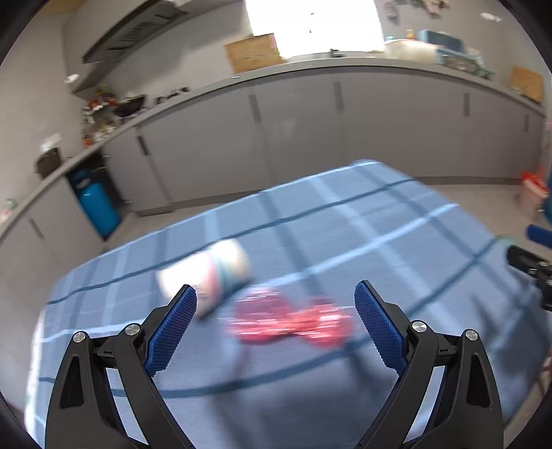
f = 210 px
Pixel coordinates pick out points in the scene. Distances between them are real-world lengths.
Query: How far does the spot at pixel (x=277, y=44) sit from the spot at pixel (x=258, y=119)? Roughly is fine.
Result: 0.63 m
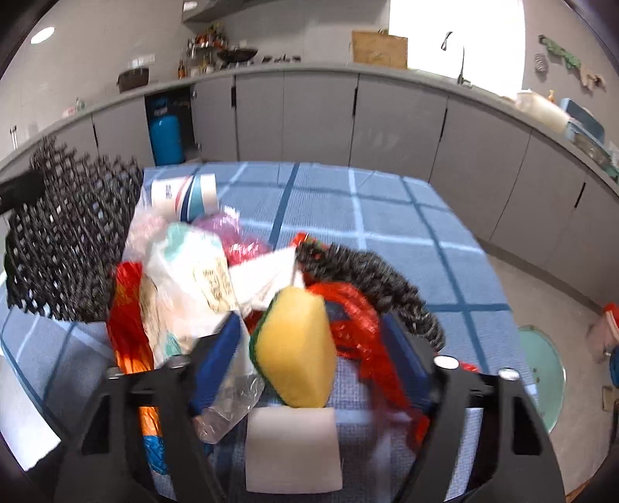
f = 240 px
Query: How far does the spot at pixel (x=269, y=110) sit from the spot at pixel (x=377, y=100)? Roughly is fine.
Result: 0.65 m
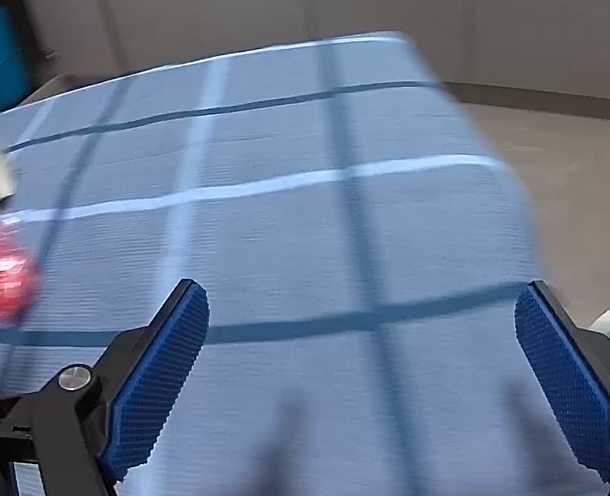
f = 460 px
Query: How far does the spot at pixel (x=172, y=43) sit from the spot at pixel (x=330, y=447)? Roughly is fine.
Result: 1.49 m
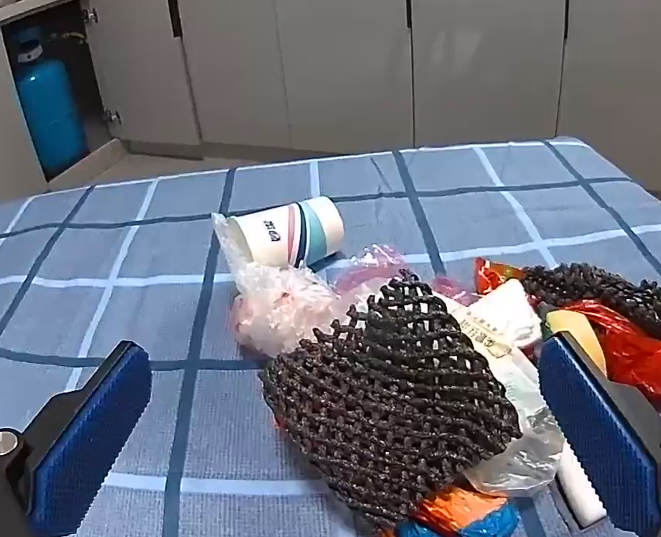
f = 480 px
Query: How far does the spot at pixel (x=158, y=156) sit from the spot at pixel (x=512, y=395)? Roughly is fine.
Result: 1.89 m
